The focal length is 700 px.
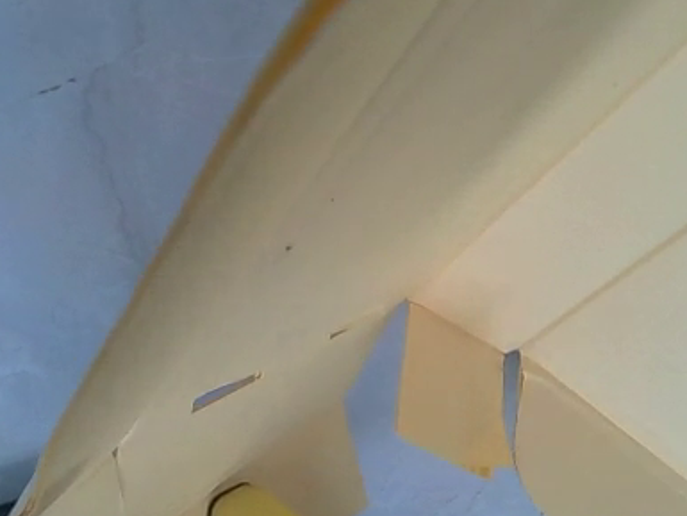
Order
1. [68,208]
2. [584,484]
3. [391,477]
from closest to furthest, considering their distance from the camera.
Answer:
[584,484], [68,208], [391,477]

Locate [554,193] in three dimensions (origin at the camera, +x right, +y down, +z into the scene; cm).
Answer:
(5.5, -1.7, 18.8)

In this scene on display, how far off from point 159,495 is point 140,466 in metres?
0.02

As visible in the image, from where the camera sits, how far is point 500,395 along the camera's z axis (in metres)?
0.21

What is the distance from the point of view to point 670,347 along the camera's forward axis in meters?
0.20

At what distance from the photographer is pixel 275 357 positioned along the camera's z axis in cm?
16.7

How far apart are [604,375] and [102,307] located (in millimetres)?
191

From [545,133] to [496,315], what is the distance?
0.208 feet

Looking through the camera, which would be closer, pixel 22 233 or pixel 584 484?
pixel 584 484

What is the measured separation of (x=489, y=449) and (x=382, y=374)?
0.06 meters

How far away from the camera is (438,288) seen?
0.22 metres

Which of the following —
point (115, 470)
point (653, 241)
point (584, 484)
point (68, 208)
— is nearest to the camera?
point (115, 470)

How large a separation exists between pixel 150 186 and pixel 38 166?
4.7cm

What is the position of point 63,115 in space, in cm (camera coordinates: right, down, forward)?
(-9.2, -4.7, 23.1)

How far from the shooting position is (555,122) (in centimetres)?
17.2

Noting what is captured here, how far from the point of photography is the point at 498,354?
22.3cm

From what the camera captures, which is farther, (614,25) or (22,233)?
(22,233)

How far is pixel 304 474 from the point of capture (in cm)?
21.7

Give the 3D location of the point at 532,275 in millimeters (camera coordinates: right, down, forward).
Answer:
(54, 5, 204)

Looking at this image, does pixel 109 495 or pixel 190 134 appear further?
pixel 190 134

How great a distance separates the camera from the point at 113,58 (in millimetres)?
212

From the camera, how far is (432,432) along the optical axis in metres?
0.19
